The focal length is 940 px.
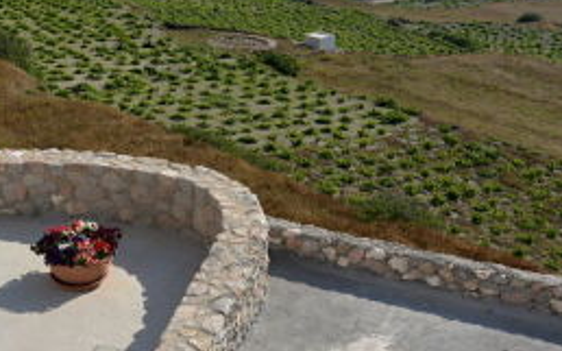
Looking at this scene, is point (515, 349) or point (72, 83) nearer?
point (515, 349)

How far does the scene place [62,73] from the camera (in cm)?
3267

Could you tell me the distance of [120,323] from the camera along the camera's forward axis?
331 inches

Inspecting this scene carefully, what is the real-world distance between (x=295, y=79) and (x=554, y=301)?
26.3 m

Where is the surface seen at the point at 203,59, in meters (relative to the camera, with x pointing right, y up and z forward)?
(-3.04, 4.52, 36.83)

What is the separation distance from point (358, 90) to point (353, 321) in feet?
83.9

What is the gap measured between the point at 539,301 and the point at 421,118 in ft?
68.7

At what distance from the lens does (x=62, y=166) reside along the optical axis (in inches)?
393

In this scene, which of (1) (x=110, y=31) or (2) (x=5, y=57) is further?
(1) (x=110, y=31)

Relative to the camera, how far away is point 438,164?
26306 mm

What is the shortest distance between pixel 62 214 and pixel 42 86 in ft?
65.6

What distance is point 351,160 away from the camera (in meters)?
26.0

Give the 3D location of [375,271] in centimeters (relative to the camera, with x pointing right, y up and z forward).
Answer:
(98, -102, 1024)

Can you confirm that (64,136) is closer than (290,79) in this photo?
Yes

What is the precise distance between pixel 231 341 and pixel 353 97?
25472 millimetres

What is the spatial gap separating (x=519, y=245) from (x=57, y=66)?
1896 centimetres

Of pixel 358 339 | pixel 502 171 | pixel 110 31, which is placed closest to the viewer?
pixel 358 339

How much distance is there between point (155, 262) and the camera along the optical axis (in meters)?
9.56

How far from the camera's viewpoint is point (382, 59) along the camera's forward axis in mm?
44235

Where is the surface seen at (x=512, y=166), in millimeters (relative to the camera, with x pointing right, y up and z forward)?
(6132, 223, 26639)

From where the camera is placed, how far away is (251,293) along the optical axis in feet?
28.7

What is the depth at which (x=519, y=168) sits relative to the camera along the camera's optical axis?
26.5 metres

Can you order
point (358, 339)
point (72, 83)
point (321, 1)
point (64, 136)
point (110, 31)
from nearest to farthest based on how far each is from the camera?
point (358, 339)
point (64, 136)
point (72, 83)
point (110, 31)
point (321, 1)
